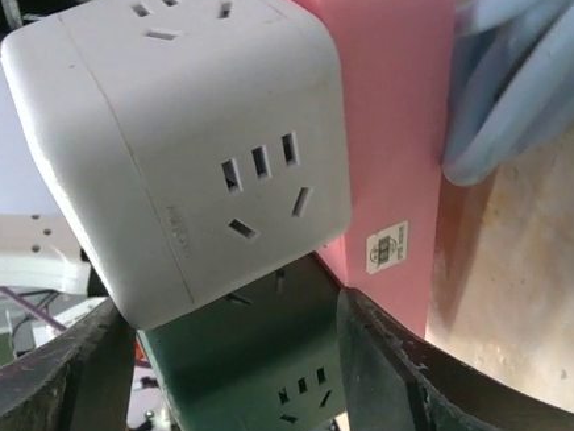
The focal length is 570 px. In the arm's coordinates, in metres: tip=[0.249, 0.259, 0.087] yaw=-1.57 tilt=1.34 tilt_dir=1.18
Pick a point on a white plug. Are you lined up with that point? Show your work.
White plug: at (175, 79)
Going straight down, the gripper lands at: (404, 276)
Error right in the image ≈ 0.022 m (as if seen from straight overhead; perspective puts the point's pixel left of the landing spot)
Error up in the image ≈ 0.064 m
Image right, in the arm's axes = (cos(yaw), sin(yaw)) = (cos(-1.57), sin(-1.57)) = (0.001, -1.000)
Image up, in the arm's axes = (-sin(yaw), cos(yaw)) = (1.000, 0.001)
Move = error right × image right + error up × image up = 0.022 × (0.001, -1.000) + 0.064 × (1.000, 0.001) = (0.064, -0.022) m
Goal = tip + move = (0.249, 0.259) + (0.064, -0.022) = (0.313, 0.237) m
Distance to move = √(0.064² + (-0.022)²) = 0.068 m
Lined up (within 0.02 m)? 0.068 ≥ 0.02, so no
